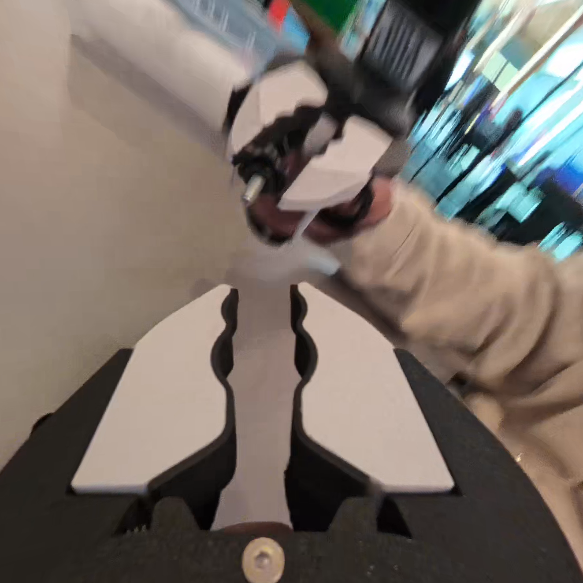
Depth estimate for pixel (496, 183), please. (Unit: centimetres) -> 335.2 centimetres
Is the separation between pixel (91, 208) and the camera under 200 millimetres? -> No
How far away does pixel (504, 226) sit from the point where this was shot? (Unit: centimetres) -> 349.2 centimetres
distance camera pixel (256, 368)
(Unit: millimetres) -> 251 millimetres
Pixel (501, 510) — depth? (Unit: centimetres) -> 5.9 centimetres
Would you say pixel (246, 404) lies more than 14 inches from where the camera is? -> No
